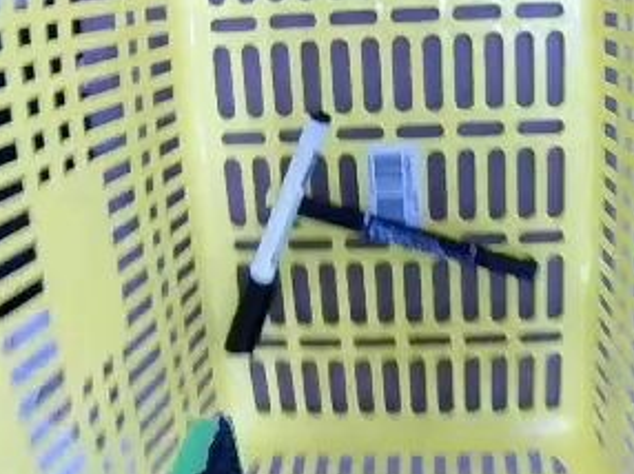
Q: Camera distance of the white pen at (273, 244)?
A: 369 millimetres
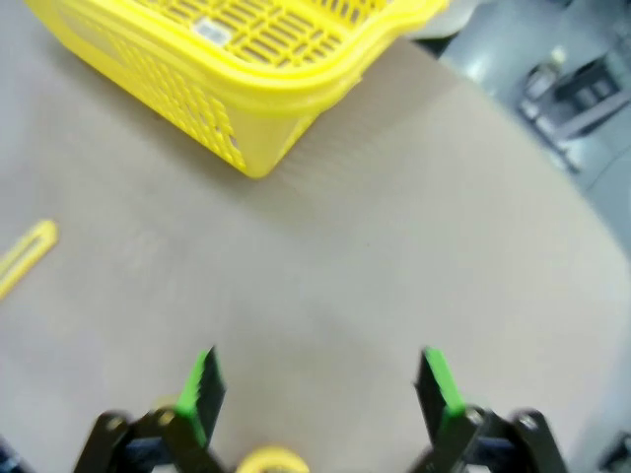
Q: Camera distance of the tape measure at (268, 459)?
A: 233 millimetres
